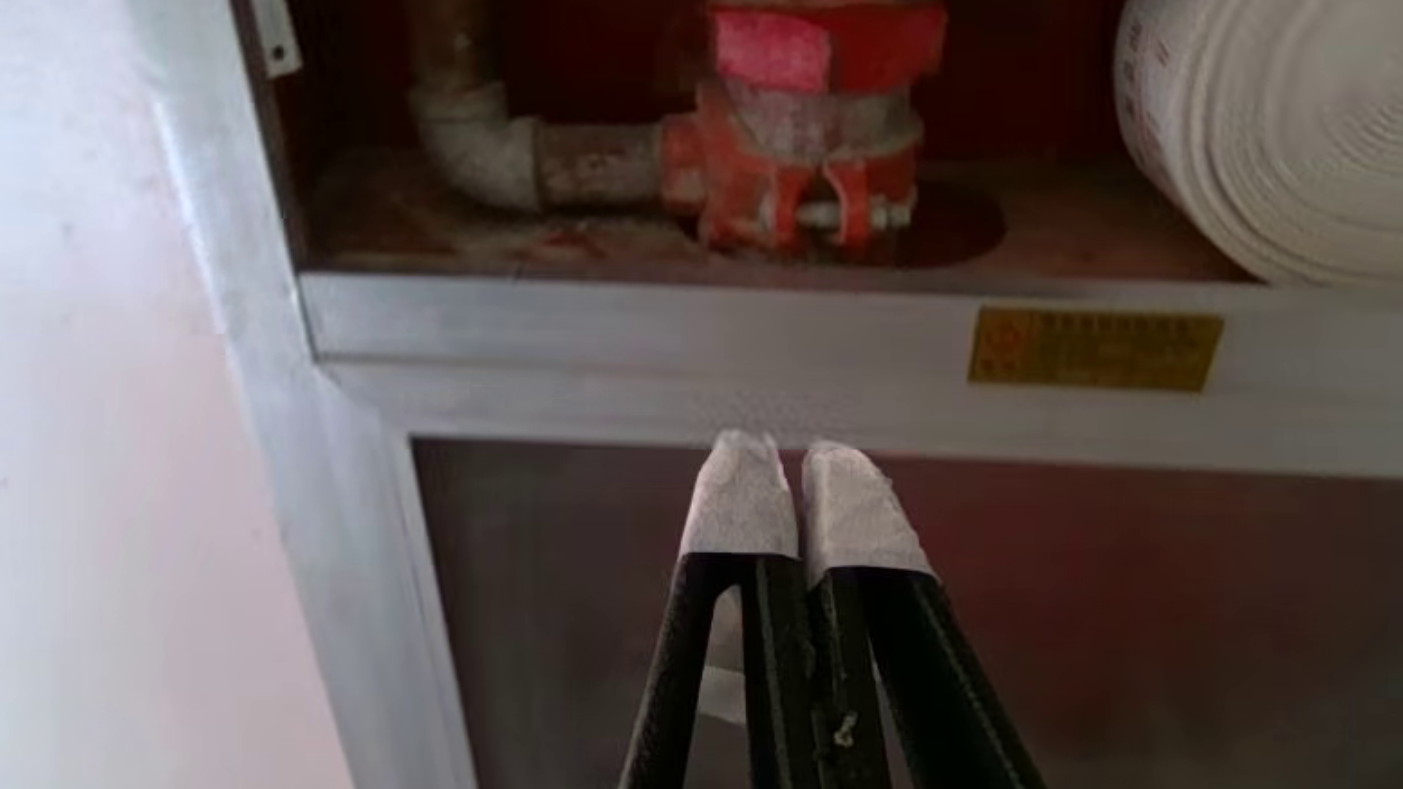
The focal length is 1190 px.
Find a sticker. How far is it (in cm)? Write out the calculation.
Pixel: (1044, 347)
Edges: (973, 344), (1215, 354)
Size in pixels = √((1215 − 973)² + (354 − 344)²) = 242 px
Physical size ≈ 9.2 cm
Depth = focal length × physical size / size in pixels = 1190 × 9.2 / 242 = 45.2 cm
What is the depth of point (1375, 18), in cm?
41.4
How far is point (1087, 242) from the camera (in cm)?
50.4
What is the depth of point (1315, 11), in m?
0.413
